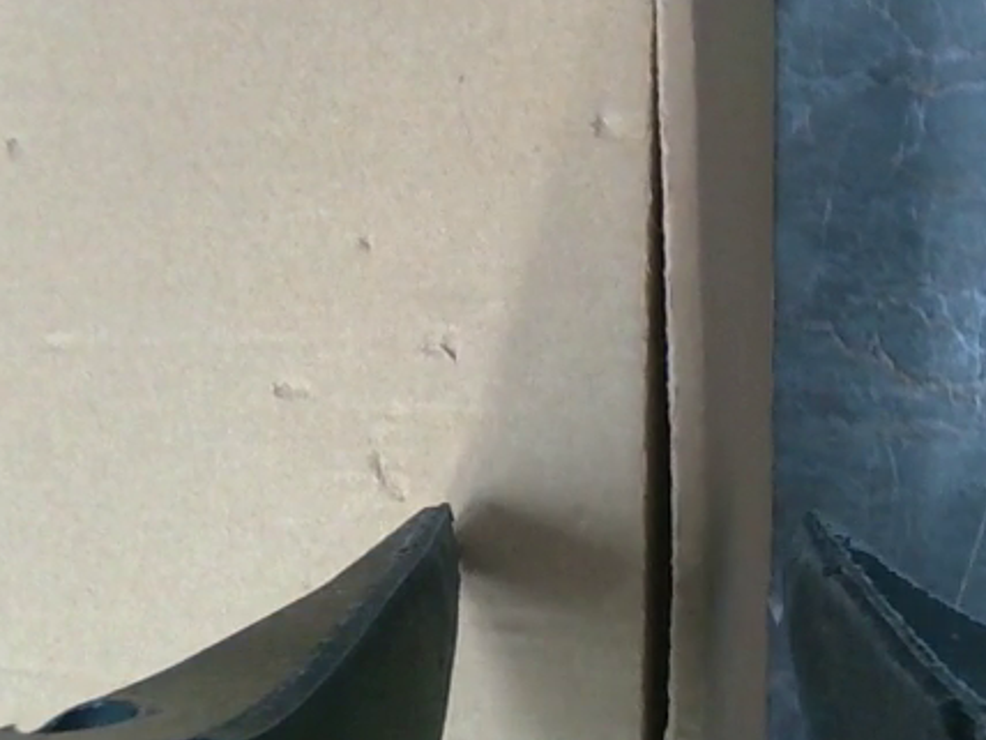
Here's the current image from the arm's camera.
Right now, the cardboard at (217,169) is 0.09 m from the gripper tips.
